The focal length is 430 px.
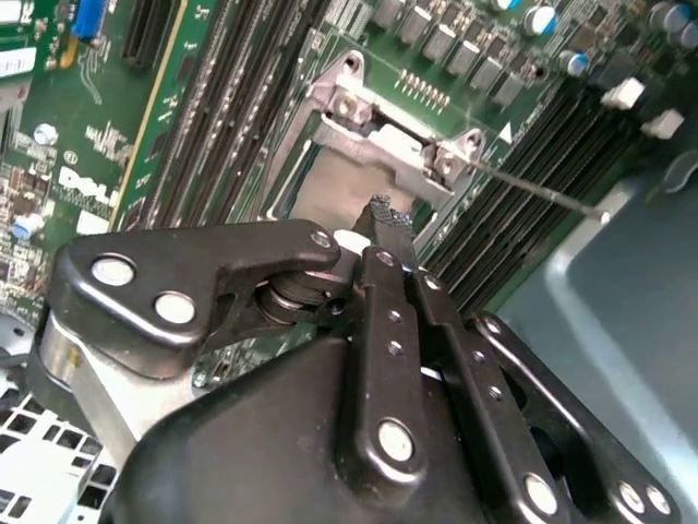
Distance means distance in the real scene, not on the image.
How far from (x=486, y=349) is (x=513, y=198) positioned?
0.101 meters

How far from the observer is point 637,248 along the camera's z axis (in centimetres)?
16.3

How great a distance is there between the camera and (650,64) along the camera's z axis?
0.155 metres

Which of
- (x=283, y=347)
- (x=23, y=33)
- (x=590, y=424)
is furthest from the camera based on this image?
(x=283, y=347)

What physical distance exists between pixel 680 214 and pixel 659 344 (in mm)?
49

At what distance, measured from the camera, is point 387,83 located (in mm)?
160

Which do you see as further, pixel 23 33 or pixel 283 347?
pixel 283 347

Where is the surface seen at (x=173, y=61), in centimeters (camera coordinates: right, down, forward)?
(-5.3, -6.1, 13.2)

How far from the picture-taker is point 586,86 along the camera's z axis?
0.148 m

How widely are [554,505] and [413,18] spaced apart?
14.3 cm

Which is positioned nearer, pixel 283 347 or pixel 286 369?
pixel 286 369

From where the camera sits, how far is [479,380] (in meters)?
0.086

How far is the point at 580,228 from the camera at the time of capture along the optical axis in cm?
19.0

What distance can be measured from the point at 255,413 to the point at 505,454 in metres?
0.040

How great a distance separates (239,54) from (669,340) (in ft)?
0.568

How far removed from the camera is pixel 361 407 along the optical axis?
0.064 metres

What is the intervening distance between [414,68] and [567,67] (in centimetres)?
5.3

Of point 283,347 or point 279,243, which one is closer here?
point 279,243

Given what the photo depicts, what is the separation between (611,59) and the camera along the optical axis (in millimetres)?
150

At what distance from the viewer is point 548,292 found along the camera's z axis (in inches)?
7.52

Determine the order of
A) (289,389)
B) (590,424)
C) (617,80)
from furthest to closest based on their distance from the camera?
1. (617,80)
2. (590,424)
3. (289,389)

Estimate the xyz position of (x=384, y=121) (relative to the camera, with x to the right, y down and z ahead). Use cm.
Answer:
(1.4, -5.3, 16.6)

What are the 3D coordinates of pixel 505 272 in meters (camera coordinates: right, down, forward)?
(0.073, 0.006, 0.200)
